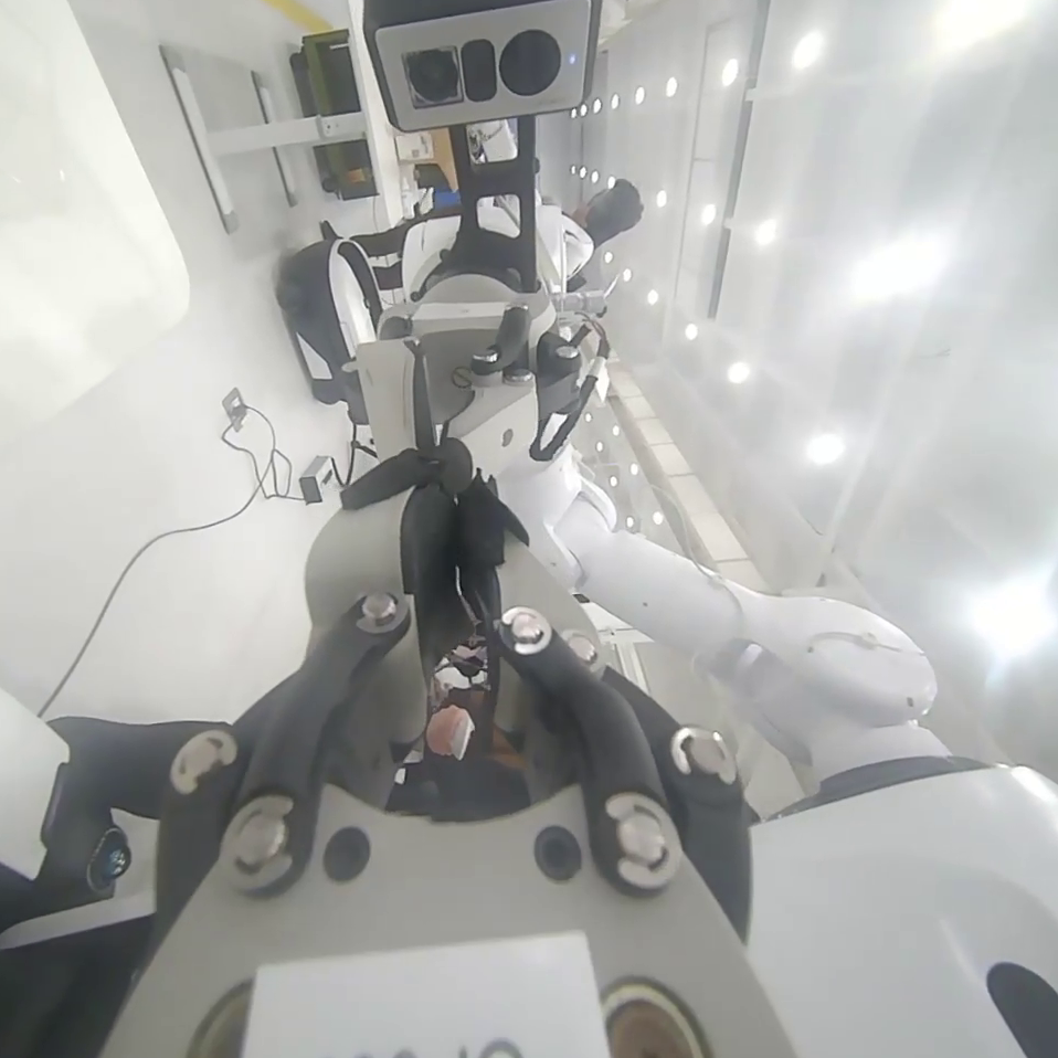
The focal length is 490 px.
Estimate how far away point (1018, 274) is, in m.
2.79
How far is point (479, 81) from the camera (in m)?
0.15
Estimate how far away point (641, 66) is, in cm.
572.8
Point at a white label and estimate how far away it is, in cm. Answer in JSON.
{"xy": [425, 1012], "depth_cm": 4.6}
